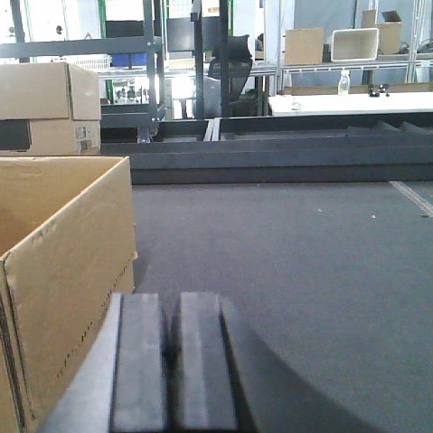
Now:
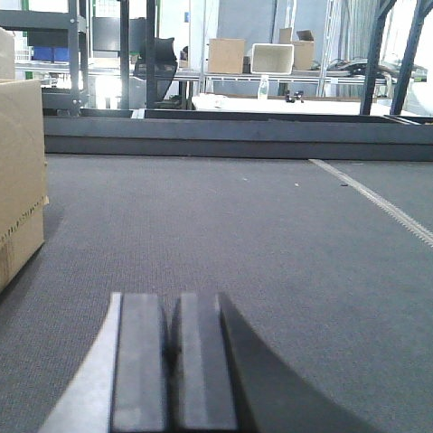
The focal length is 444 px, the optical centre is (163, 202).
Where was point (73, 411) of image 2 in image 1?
on the gripper
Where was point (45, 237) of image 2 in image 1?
[135, 284]
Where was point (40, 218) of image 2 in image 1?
[131, 271]
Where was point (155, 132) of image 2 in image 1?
[229, 162]
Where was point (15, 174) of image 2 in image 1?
[112, 245]
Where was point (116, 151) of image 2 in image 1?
[193, 180]
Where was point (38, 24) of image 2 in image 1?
[117, 50]
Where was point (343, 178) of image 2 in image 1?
[423, 207]
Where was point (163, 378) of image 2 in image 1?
on the gripper
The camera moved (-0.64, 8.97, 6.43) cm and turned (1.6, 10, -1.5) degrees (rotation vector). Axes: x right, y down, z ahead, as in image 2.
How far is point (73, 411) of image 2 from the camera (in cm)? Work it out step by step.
In image 1: it moves with the camera, so can't triangulate
Depth ≈ 7.2 cm
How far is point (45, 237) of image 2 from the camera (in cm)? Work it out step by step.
In image 1: (135, 284)
Lens distortion: small
Without the rotation = (135, 284) rotated by (-1.6, -10, 1.5) degrees = (53, 298)
Shift in y = 298 − 237 = 61 px
Pixels from centre = 298 − 202 = 96 px
Depth = (focal length × move down − pixels from centre × move ahead) / shift = (444 × 8.97 − 96 × 6.43) / 61 = (3982.68 − 617.28) / 61 = 3365.4 / 61 = 55.2 cm
